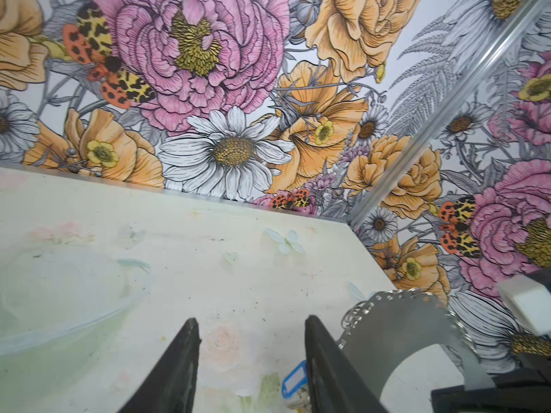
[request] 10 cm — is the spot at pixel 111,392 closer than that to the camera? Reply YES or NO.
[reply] NO
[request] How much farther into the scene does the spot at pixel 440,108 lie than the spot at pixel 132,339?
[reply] 43.9 cm
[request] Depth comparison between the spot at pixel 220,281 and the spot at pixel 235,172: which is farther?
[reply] The spot at pixel 235,172
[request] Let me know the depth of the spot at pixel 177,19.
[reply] 37.9 cm
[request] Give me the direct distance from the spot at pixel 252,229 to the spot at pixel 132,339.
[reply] 34.5 cm
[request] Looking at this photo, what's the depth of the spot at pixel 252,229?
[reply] 59.8 cm
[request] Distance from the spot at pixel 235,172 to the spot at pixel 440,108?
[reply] 64.1 cm
